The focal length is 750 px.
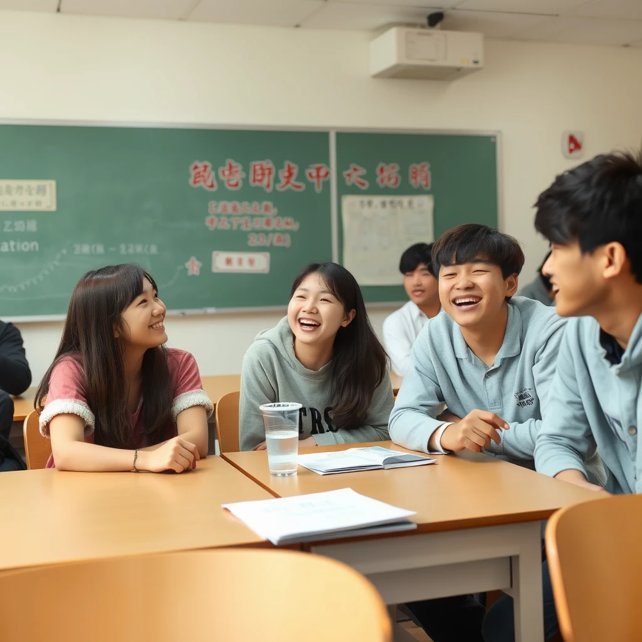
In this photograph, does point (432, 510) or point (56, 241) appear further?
point (56, 241)

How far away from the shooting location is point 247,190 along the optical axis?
162 inches

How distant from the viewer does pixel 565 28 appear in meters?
4.37

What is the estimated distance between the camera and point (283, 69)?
162 inches

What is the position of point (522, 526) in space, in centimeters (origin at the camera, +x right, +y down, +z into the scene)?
(34, 35, 127)

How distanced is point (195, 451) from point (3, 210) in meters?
2.57

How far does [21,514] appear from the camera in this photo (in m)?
1.33

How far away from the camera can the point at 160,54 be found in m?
3.93

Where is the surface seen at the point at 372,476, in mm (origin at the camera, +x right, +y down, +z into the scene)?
(105, 316, 1535)

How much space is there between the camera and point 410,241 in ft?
14.4

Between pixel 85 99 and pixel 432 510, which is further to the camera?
pixel 85 99

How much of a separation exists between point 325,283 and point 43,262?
6.95 ft

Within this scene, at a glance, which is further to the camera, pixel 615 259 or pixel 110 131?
pixel 110 131

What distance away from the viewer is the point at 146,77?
154 inches

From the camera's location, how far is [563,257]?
1.36m

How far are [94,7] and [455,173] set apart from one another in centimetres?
216

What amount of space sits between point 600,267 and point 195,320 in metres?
2.99

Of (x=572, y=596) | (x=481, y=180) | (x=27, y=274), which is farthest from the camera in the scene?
(x=481, y=180)

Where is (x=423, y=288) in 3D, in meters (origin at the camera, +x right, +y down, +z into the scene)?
(0.52, -0.16, 3.81)

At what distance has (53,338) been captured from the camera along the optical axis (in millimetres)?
3863

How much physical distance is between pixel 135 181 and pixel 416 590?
315 cm

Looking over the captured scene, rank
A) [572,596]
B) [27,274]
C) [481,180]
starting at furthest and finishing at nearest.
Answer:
[481,180] > [27,274] > [572,596]

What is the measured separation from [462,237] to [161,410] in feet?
3.00
